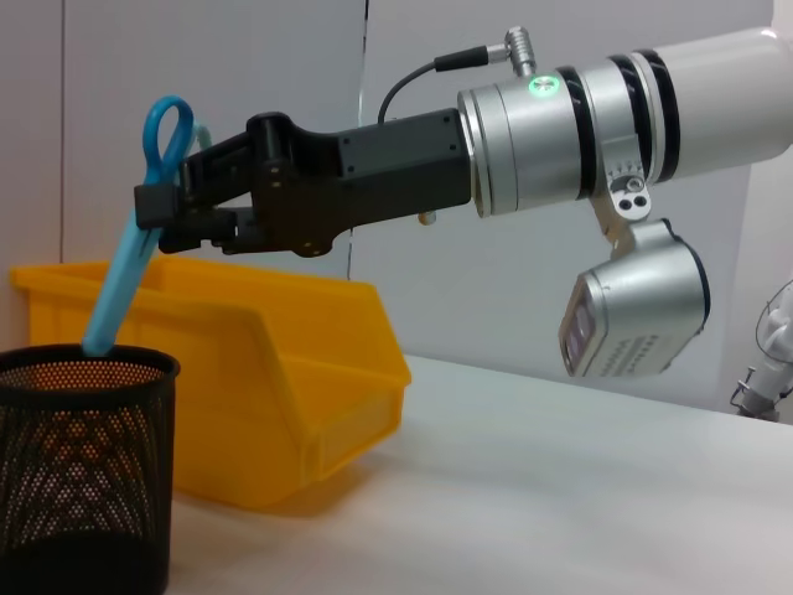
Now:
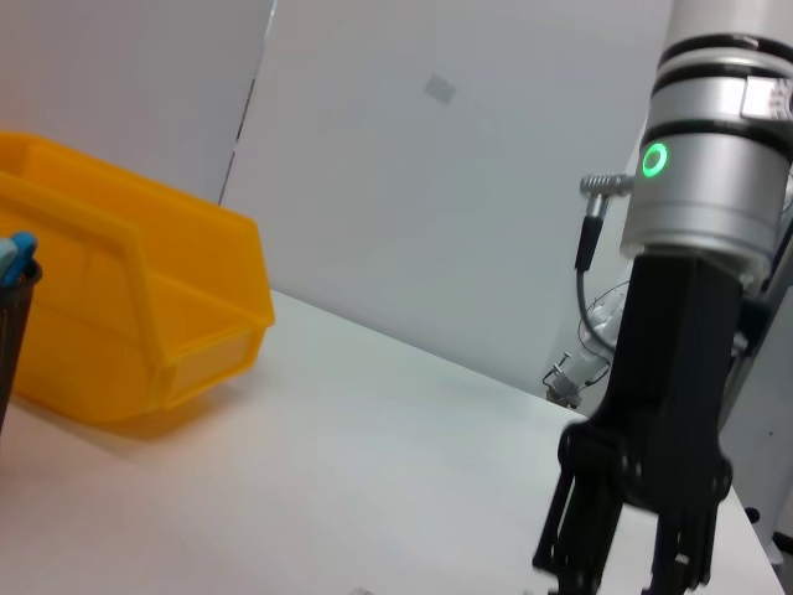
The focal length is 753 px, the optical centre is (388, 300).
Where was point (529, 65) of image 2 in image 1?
hidden
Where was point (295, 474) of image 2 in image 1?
[461, 529]
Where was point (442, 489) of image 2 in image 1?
[625, 523]
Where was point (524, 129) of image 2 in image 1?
hidden
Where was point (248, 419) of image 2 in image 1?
[406, 483]
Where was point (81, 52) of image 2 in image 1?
hidden
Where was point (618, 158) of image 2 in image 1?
hidden
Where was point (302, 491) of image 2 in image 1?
[472, 546]
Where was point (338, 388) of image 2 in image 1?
[494, 438]
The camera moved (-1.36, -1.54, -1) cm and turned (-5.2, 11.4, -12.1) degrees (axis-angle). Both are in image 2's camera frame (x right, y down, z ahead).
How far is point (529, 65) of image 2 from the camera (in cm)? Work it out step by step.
Match in image 1: hidden, so can't triangulate
Estimated depth ≈ 76.0 cm
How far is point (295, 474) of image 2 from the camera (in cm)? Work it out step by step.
Match in image 1: (461, 529)
Lens distortion: small
Without the rotation = (461, 529) rotated by (5.2, -11.4, 12.1) degrees = (270, 452)
Disparity in x = 270 − 295 = -25 px
Pixels from centre = 270 − 388 = -118 px
Depth = (focal length × move right − pixels from centre × move ahead) / disparity = (753 × (-1.36) − (-118) × (-1)) / (-25) = (-1024.08 − 118) / (-25) = -1142.08 / (-25) = 45.7 cm
